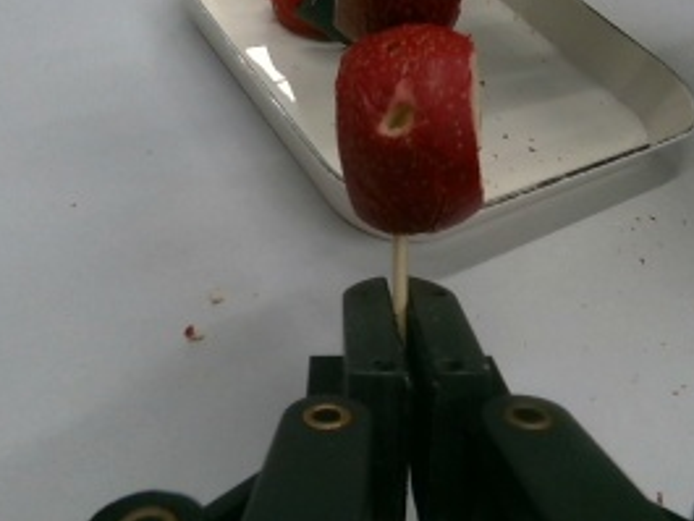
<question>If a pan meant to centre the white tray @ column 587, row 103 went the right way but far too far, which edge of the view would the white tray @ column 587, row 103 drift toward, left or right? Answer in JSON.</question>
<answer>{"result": "left"}</answer>
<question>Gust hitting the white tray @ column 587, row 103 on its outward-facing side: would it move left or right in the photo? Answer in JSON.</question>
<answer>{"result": "left"}</answer>
